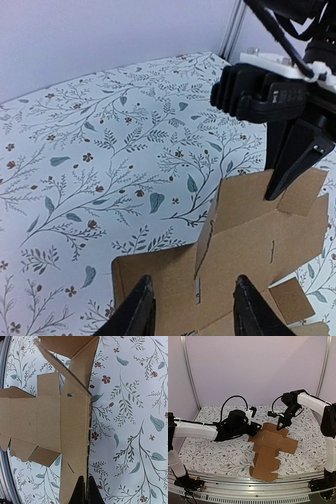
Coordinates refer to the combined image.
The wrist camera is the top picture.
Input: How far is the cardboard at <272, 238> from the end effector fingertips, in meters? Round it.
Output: 0.16 m
